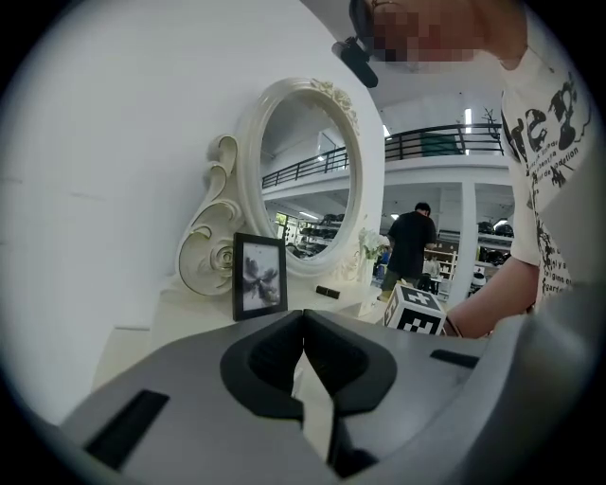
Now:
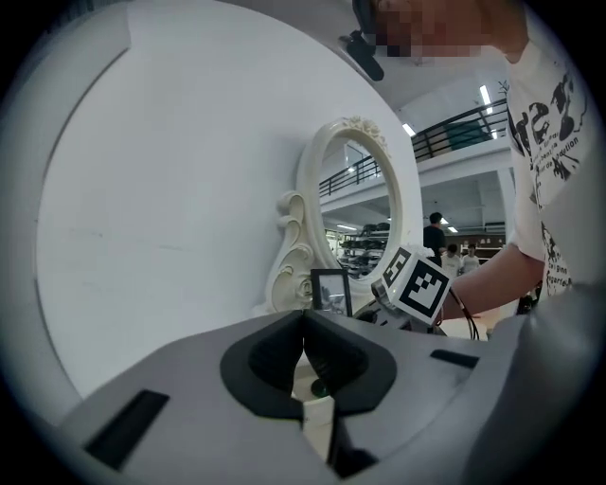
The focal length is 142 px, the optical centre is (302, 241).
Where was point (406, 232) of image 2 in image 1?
[363, 215]
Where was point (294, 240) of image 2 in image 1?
[218, 193]
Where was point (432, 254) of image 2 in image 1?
[386, 243]
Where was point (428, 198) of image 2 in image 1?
[389, 198]
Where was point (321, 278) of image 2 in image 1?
[247, 246]
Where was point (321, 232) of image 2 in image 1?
[256, 191]
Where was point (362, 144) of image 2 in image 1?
[330, 117]
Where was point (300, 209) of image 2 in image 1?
[232, 157]
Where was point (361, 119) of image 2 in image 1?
[333, 87]
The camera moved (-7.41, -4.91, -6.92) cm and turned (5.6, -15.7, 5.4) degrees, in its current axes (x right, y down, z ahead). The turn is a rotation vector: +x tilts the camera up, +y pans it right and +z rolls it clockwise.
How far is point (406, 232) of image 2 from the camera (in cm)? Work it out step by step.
In image 1: (363, 215)
Lens distortion: too large to triangulate
Depth by eye ≈ 60.1 cm
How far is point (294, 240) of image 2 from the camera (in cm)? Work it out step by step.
In image 1: (218, 193)
Lens distortion: too large to triangulate
Depth by eye ≈ 34.9 cm
